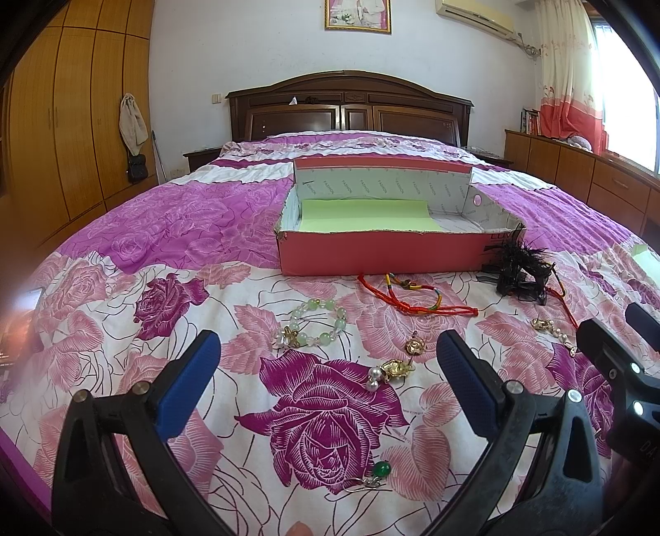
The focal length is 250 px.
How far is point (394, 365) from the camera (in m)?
0.148
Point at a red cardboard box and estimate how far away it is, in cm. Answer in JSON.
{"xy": [473, 224], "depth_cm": 33.6}
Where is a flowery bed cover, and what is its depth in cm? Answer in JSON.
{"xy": [273, 440], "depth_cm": 10.3}
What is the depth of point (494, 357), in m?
0.143
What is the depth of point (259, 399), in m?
0.124
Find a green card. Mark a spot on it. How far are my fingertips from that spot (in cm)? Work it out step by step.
Where the fingertips would meet: pixel (325, 329), depth ≈ 13.1 cm
Green card: pixel (321, 215), depth ≈ 36.0 cm
Forward = object depth − fingertip depth = 36.0 − 13.1 = 22.9 cm
Right of the fingertips ≈ -0.5 cm
Down from the fingertips ≈ -10.4 cm
Straight-line distance = √(forward² + right² + down²) = √(22.9² + (-0.5)² + (-10.4)²) = 25.2 cm
